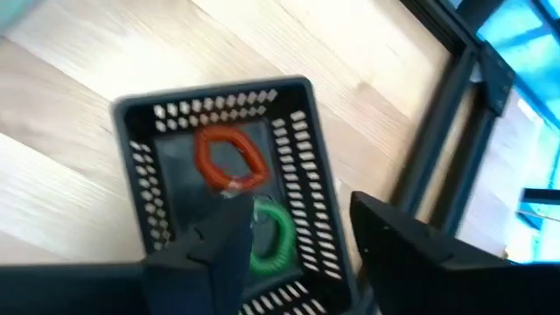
Input: Relative to the gripper, how far over to the left or right is the green coil at (271, 265)? I need it in centimetres.
Output: 1.6 cm left
Input: Tell me the distance from the camera to the green coil at (271, 265).
[A] 84.8 cm [B] 20.5 cm [C] 172.4 cm [D] 41.7 cm
Output: [B] 20.5 cm
